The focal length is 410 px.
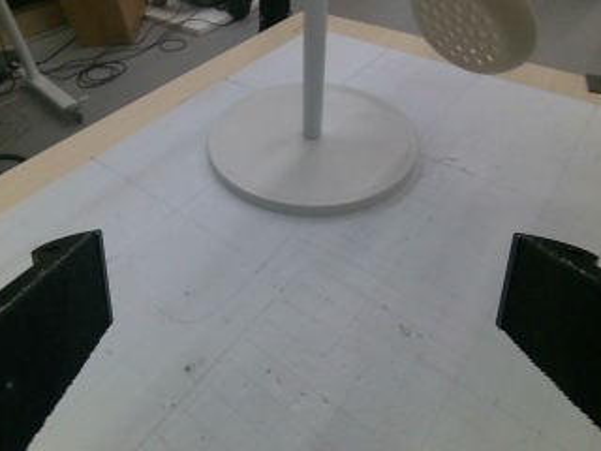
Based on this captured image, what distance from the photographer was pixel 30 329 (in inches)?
2.53

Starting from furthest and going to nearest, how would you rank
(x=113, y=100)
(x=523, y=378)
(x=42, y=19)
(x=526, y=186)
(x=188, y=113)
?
1. (x=42, y=19)
2. (x=113, y=100)
3. (x=188, y=113)
4. (x=526, y=186)
5. (x=523, y=378)

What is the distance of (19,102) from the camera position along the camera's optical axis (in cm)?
163.2

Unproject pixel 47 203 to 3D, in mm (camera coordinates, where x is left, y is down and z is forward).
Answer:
(235, -20, 358)

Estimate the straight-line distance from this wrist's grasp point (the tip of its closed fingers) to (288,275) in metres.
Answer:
0.200

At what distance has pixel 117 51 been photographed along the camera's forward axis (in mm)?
1936

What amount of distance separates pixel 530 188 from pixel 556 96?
178 millimetres

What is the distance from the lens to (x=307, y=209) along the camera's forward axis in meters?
0.348

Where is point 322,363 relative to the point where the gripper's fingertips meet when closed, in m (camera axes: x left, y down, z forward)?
(-0.014, 0.082, 0.151)

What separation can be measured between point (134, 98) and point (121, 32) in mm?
565

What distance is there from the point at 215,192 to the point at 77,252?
0.297 m

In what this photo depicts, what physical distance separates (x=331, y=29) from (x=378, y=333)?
52.1 cm

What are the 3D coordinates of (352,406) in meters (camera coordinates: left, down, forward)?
(-0.030, 0.109, 0.247)

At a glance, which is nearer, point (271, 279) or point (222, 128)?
point (271, 279)

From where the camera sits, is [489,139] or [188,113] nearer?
[489,139]

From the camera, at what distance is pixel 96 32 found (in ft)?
6.371

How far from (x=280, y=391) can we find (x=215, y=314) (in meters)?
0.071

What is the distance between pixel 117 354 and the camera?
0.262m

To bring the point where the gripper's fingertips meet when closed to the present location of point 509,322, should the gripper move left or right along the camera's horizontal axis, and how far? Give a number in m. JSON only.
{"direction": "right", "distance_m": 0.042}

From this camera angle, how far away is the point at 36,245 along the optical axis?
324 mm

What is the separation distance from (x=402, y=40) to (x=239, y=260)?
0.457 m

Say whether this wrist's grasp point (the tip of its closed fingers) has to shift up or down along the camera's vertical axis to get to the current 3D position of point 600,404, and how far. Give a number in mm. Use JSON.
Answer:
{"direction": "down", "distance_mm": 20}

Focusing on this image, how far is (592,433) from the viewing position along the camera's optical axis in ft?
0.801

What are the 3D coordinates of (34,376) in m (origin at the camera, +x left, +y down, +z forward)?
(0.045, 0.026, 0.065)

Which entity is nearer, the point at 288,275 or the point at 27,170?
the point at 288,275

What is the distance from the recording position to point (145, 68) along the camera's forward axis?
5.960 ft

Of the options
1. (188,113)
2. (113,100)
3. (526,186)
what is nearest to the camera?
(526,186)
